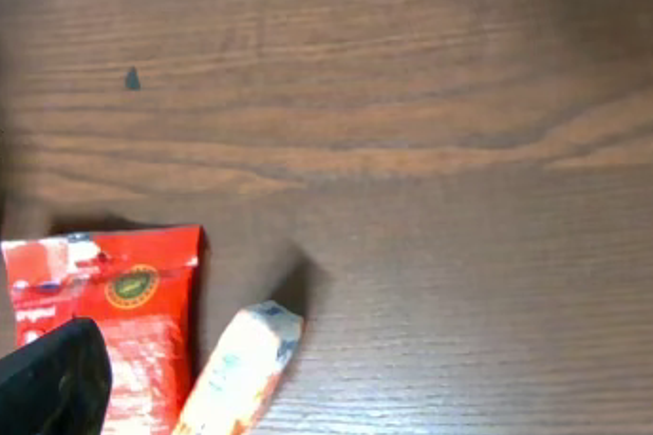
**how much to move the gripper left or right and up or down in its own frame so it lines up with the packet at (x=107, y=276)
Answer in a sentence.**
Go 16.8 cm left and 14.4 cm down.

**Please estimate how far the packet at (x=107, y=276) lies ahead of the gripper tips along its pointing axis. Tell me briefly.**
Roughly 21.0 cm.

